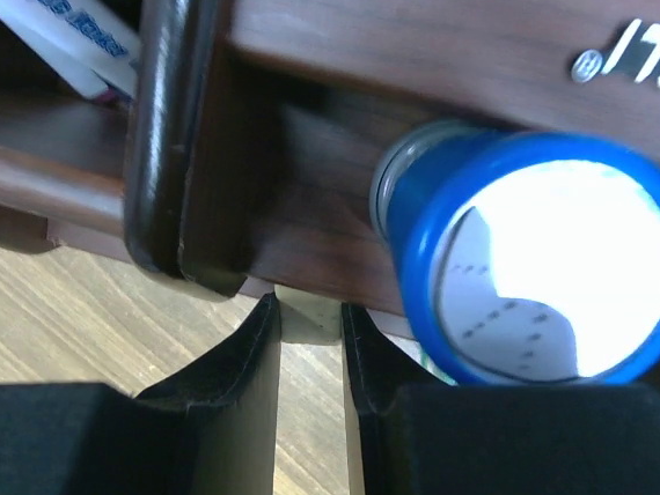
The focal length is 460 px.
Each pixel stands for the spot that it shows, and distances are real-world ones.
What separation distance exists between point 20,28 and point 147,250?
0.198 ft

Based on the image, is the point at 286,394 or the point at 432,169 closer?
the point at 432,169

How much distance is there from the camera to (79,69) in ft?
0.339

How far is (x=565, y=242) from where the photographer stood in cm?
5.5

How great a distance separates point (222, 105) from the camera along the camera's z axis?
6.9cm

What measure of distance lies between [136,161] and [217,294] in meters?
0.043

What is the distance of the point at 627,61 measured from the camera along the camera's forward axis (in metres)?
0.058

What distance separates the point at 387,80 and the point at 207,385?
57mm

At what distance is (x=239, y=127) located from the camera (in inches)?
3.13

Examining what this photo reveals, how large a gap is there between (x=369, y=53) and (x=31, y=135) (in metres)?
0.063

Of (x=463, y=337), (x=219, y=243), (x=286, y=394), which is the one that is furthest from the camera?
(x=286, y=394)

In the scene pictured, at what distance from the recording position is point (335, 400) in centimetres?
21.8

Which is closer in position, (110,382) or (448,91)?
(448,91)

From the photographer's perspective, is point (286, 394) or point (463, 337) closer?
point (463, 337)

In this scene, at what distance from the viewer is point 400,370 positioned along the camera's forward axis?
84mm

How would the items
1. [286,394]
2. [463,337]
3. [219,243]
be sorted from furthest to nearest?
1. [286,394]
2. [219,243]
3. [463,337]

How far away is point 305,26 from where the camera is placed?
0.201ft

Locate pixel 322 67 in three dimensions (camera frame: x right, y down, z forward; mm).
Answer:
(-1, -25, 63)

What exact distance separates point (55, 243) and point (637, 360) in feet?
0.563

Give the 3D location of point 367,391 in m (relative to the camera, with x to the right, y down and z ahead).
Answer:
(0.006, 0.023, 0.073)

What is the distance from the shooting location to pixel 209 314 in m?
0.211

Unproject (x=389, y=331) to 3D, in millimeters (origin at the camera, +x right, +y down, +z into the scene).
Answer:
(20, 29, 156)
